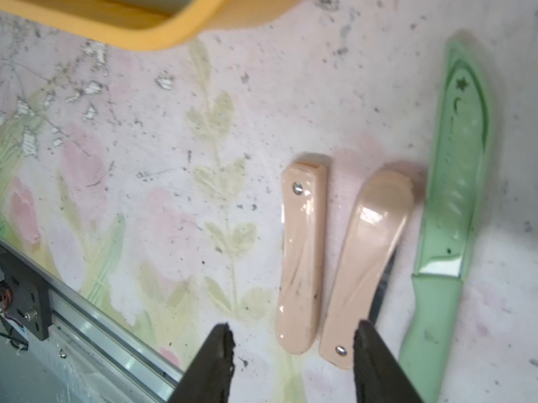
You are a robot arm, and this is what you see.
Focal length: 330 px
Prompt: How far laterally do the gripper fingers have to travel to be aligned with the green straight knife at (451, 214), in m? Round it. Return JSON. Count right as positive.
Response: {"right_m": 0.06}

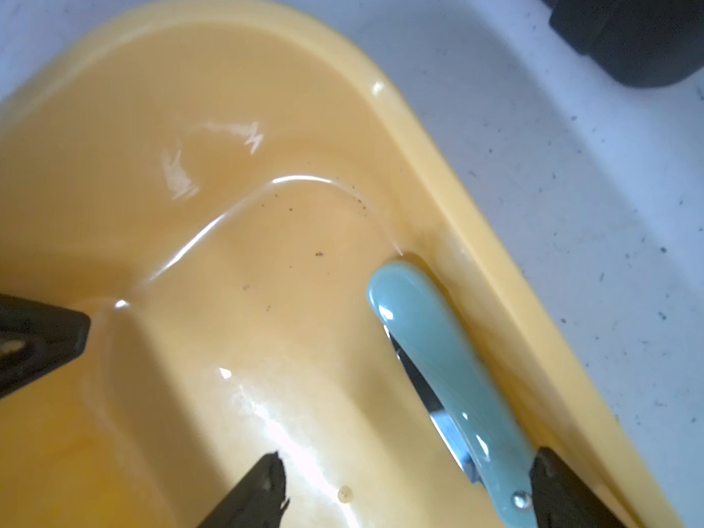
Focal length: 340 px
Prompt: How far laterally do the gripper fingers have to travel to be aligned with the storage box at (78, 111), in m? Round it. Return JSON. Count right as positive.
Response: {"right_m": -0.07}

